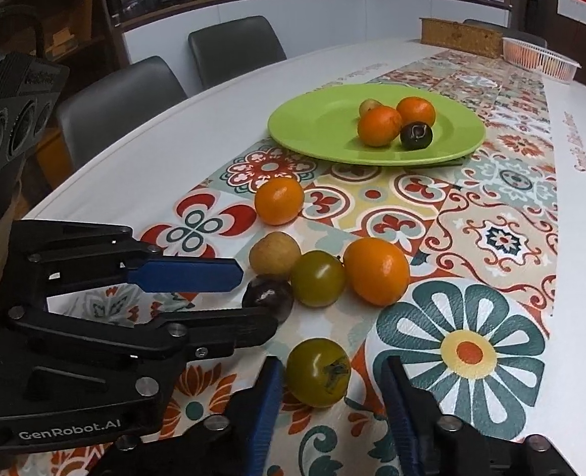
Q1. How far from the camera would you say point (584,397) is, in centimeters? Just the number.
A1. 8.8

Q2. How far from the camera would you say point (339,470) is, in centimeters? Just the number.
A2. 9.8

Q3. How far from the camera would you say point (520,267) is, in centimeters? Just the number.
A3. 15.4

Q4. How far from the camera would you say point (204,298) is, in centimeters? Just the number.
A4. 17.7

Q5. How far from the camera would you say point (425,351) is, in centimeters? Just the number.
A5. 13.0

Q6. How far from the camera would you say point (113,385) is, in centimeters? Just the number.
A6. 6.8

